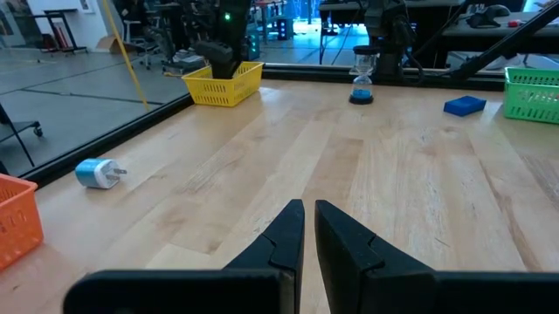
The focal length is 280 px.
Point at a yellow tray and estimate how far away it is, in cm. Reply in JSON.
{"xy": [224, 92], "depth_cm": 52.4}
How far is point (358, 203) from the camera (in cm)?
28.1
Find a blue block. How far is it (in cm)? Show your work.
Location: (466, 105)
Edges: (446, 111), (485, 99)
Span in the image = √((485 − 446)² + (111 − 99)²) = 41 px
Physical span ≈ 7.1 cm
Distance = focal length × physical span ÷ span in the image = 280 × 7.1 ÷ 41 = 48.5 cm
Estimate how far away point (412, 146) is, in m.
0.38
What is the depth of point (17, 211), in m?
0.23
